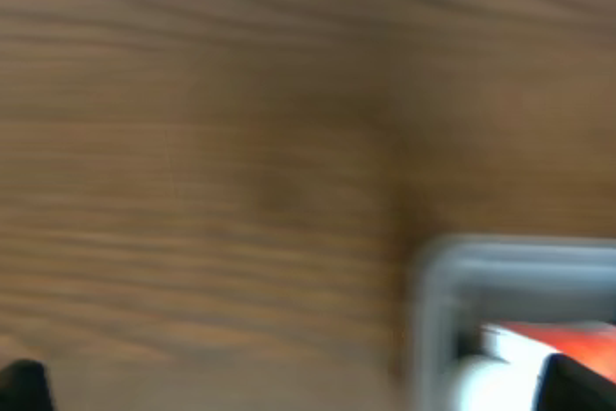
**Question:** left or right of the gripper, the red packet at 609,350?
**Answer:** right

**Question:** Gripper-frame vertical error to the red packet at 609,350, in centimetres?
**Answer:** 12.3 down

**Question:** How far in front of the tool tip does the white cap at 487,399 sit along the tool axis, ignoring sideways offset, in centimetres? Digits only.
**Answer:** 13.0

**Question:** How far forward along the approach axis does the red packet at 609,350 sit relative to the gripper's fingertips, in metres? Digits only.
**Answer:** 0.144

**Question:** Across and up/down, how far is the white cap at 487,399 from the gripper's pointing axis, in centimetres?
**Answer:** 10.0 right, 14.1 down

